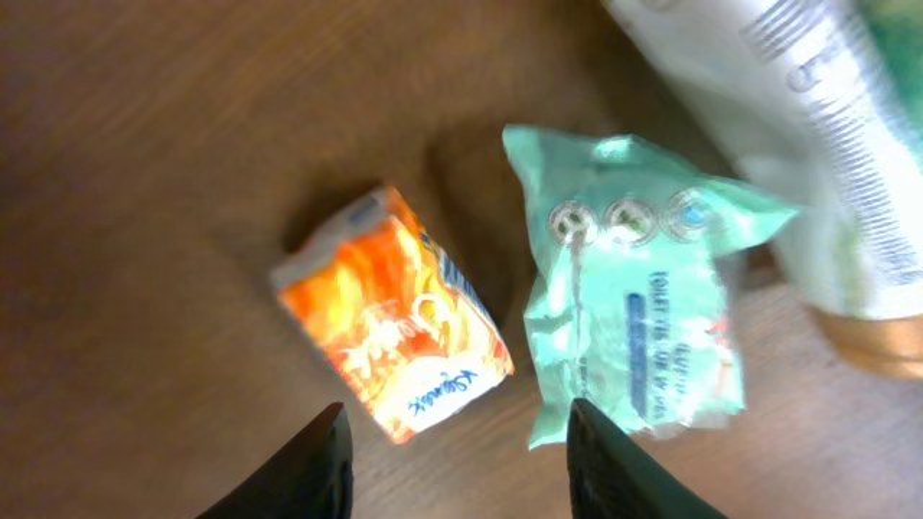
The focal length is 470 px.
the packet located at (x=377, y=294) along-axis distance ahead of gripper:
5.2 cm
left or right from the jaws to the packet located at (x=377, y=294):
left
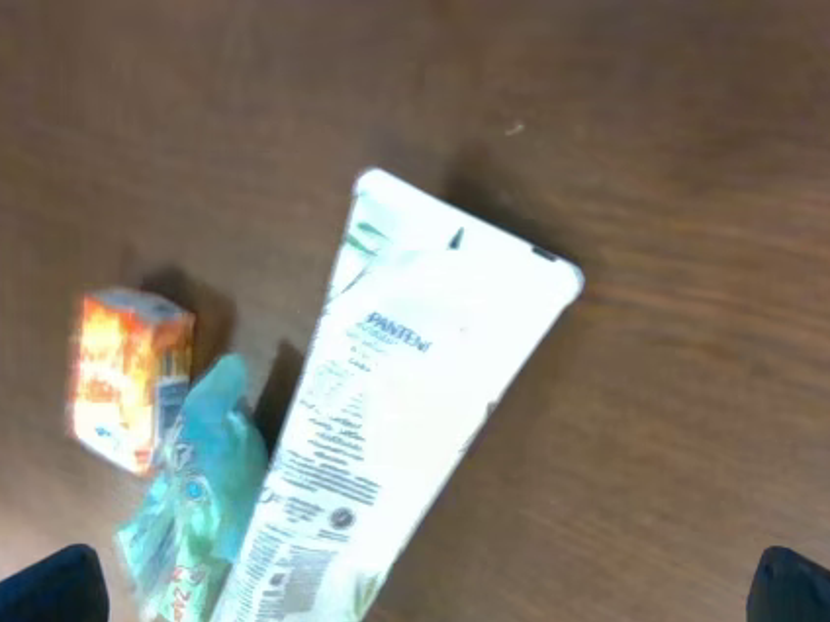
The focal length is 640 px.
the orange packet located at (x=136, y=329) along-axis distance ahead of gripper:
18.3 cm
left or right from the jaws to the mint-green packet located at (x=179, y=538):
left
